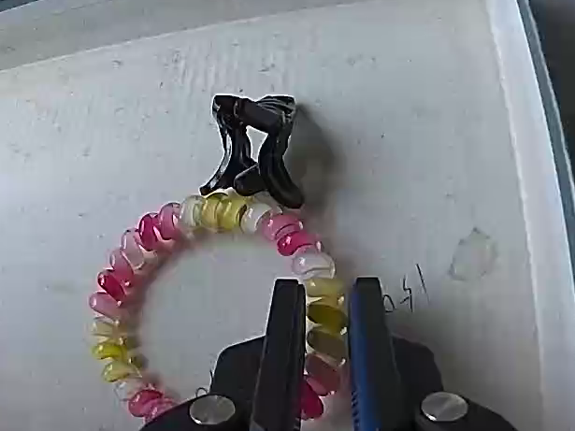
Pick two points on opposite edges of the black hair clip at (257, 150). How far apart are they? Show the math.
Physical span ≈ 2.6 cm
Edges: (252, 194), (265, 97)
Apparent span = √((265 - 252)² + (194 - 97)²) = 98 px
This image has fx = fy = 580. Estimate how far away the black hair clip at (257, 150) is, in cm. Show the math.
Depth = focal length × physical span / apparent span = 580 × 2.6 / 98 = 15.4 cm
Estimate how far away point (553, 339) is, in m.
0.118
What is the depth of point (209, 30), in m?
0.188
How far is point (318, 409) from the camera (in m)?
0.119
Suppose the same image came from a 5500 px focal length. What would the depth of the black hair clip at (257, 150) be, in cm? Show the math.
Depth = focal length × physical span / apparent span = 5500 × 2.6 / 98 = 145.9 cm
